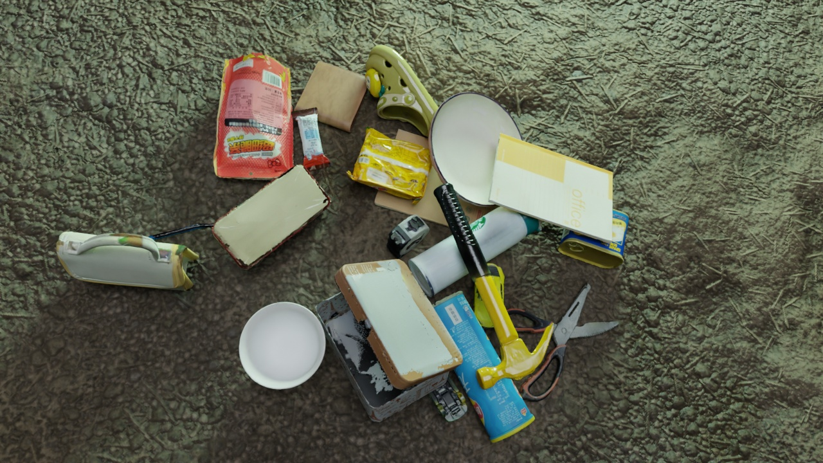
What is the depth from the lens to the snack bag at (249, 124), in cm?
96.0
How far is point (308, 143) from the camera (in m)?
0.959
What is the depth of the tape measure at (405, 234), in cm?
91.9
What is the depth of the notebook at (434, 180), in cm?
99.0
